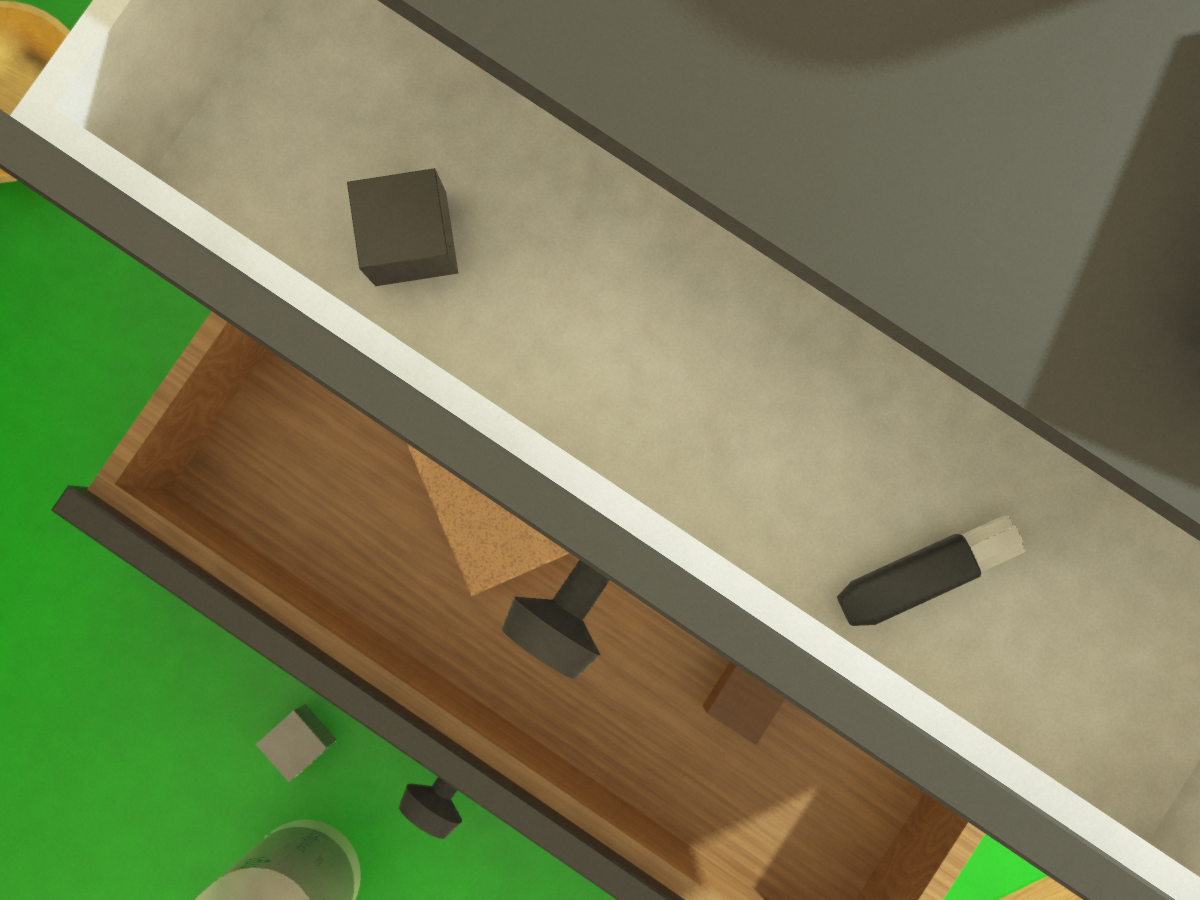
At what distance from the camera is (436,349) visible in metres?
0.382

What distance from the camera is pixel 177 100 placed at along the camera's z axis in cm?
37.4

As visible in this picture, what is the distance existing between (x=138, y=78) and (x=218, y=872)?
381 mm

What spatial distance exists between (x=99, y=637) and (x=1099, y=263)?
1.571ft

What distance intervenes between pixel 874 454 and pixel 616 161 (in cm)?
11.9

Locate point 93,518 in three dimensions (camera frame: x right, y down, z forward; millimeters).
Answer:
(-200, 27, 495)

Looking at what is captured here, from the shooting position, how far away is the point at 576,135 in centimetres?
38.7

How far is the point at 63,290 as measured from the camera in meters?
0.600

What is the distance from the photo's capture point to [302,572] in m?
0.574

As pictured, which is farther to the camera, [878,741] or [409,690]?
[409,690]

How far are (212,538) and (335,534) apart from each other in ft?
0.198

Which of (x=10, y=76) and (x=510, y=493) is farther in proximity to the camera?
(x=10, y=76)

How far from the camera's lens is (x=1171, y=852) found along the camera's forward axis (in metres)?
0.357

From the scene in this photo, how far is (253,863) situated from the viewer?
0.504 m

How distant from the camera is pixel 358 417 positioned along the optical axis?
0.579 meters

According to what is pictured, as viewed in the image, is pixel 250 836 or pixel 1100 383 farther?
pixel 250 836

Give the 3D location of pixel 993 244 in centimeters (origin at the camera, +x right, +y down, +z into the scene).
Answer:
(9.0, -4.7, 28.7)

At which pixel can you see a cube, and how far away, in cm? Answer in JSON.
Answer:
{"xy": [743, 703], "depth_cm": 54.4}
